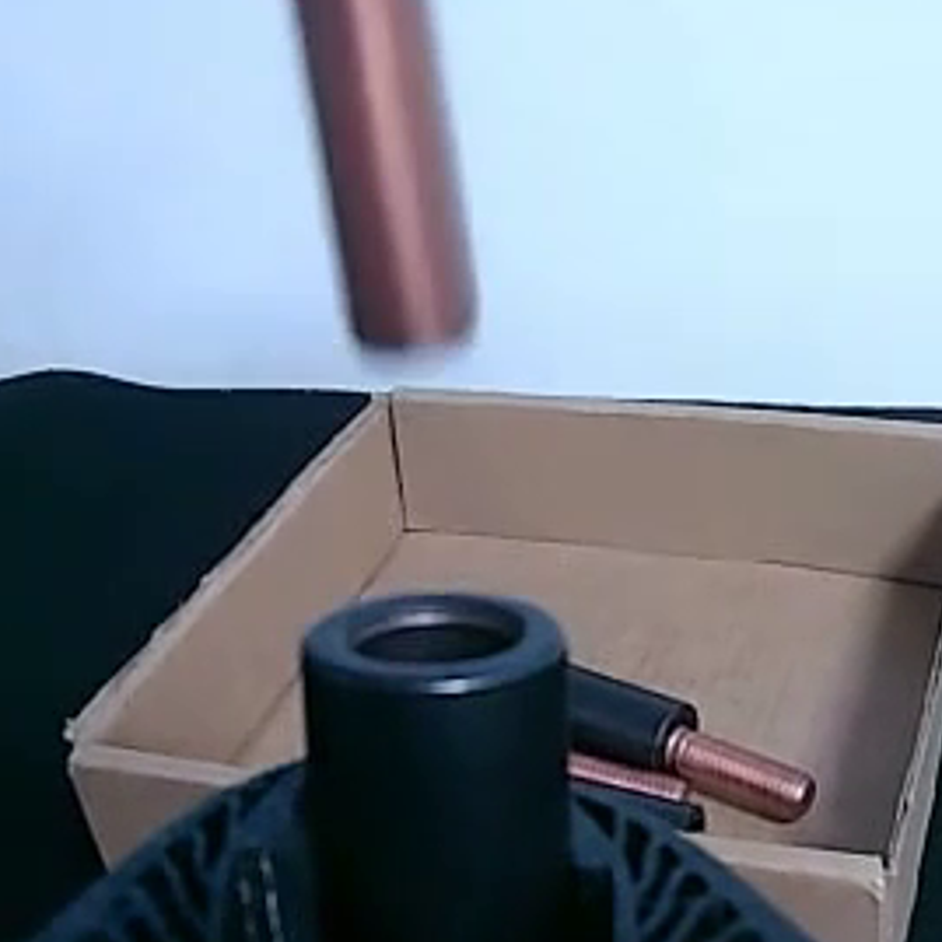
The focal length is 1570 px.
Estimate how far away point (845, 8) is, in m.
0.41
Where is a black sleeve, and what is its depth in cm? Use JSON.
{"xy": [432, 782], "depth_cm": 10.7}
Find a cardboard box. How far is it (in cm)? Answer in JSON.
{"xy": [590, 516], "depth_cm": 40.7}
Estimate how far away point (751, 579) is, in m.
0.39
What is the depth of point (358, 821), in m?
0.11
